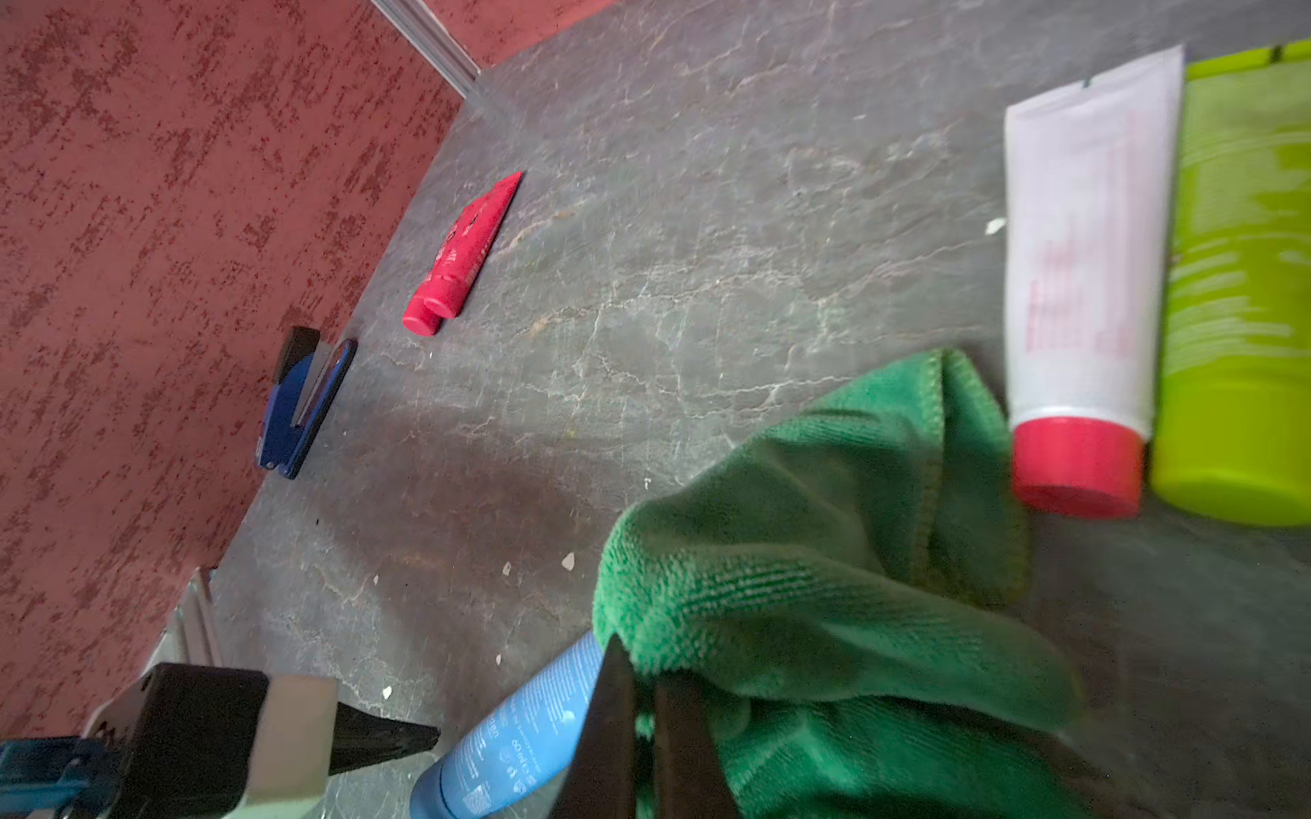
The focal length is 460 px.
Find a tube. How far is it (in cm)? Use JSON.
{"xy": [1094, 134], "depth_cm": 16.1}
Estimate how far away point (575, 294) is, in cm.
33.0
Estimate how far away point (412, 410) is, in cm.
40.6
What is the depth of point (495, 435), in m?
0.324
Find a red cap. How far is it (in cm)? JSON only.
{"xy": [1076, 473], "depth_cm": 12.3}
